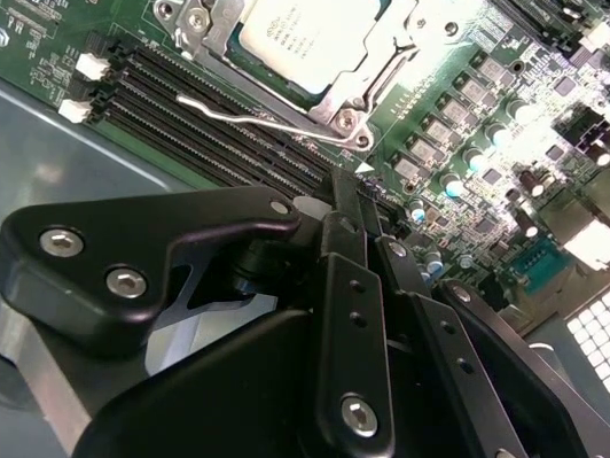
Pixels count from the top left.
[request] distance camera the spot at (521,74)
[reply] The spot at (521,74) is at a depth of 18.0 centimetres.
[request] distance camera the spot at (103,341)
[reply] The spot at (103,341) is at a depth of 6.8 centimetres.
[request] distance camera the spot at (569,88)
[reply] The spot at (569,88) is at a depth of 18.2 centimetres.
